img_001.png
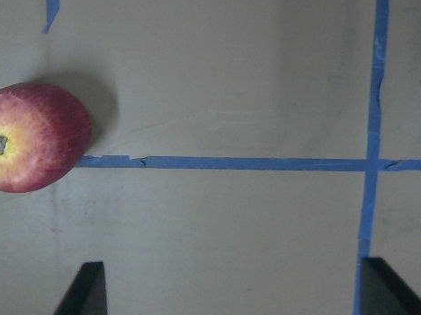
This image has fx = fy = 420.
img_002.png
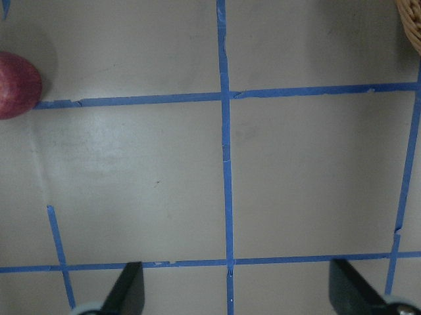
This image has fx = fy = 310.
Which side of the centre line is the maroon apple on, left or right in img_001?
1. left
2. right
1

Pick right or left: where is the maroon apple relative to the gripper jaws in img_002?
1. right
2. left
2

